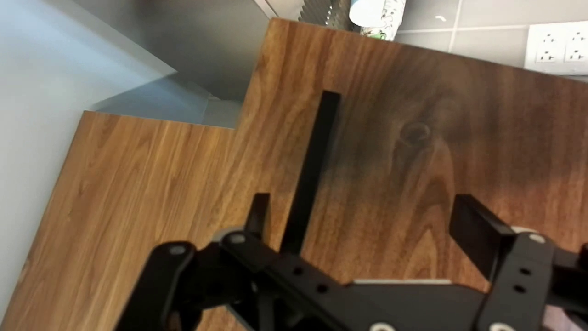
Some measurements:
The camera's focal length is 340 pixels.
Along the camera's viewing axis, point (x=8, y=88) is 25 inches out.
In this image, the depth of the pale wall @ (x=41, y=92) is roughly 27 inches.
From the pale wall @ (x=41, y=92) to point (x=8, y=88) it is 2 inches.
